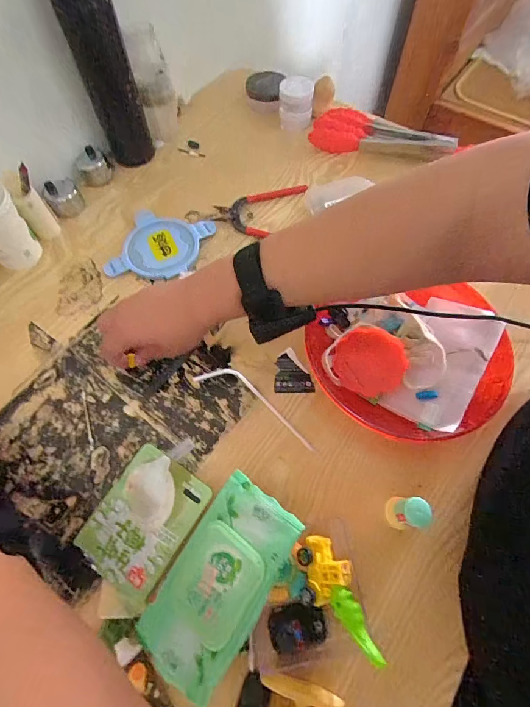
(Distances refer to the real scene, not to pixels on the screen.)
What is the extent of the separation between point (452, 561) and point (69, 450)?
0.387 metres

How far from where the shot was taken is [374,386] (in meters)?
0.380

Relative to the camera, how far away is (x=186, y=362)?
0.404 metres

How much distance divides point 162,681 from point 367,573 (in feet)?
0.614

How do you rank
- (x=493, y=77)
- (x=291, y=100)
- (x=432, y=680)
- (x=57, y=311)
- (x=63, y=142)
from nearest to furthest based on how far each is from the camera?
(x=432, y=680) < (x=57, y=311) < (x=63, y=142) < (x=291, y=100) < (x=493, y=77)

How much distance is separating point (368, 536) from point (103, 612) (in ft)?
0.789

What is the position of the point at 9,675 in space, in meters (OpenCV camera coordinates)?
(-0.140, 0.177, 0.193)

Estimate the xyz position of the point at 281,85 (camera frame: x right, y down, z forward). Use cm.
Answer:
(2.5, -41.8, 54.7)

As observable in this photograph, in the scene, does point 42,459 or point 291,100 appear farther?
point 291,100

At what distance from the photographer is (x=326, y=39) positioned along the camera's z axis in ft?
3.396

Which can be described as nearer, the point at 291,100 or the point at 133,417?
the point at 133,417

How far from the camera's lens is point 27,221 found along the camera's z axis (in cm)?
44.4

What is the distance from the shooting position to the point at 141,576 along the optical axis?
0.299 m

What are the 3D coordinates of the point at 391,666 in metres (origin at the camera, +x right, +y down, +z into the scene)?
(0.105, 0.260, 0.291)

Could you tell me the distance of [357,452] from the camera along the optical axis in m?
0.363

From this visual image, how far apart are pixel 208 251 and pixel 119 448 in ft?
0.892

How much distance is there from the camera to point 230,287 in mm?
309

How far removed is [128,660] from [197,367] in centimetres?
26.0

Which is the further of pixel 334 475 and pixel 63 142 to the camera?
pixel 63 142

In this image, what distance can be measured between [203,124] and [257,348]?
401mm

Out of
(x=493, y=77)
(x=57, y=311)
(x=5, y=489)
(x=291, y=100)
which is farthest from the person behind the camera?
(x=493, y=77)

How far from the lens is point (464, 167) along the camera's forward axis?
0.816 ft

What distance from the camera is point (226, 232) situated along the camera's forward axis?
19.15 inches
